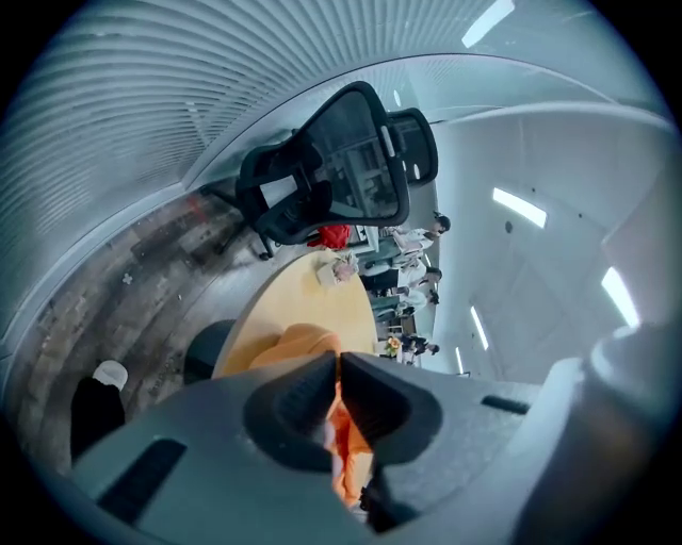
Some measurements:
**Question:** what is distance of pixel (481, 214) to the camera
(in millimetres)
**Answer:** 2824 mm

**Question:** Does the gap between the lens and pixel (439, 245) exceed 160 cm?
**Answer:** yes

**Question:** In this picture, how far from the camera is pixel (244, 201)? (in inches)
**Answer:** 23.9 in

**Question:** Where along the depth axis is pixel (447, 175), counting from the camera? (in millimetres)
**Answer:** 2642 mm

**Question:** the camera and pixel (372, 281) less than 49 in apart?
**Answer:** no

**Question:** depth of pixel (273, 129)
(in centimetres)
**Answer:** 52.3 cm

